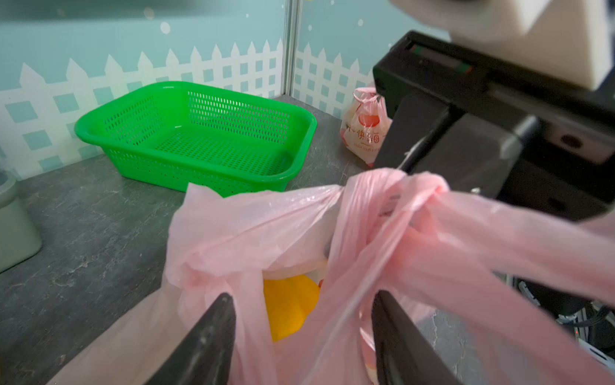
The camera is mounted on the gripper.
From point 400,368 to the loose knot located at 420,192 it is 50 millimetres.
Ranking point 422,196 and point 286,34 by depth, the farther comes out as point 286,34.
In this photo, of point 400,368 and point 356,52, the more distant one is point 356,52.
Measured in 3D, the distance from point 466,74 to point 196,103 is 596 millimetres.
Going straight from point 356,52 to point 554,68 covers 716 millimetres.
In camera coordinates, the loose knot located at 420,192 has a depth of 84 millimetres.
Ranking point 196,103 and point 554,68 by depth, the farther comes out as point 196,103.
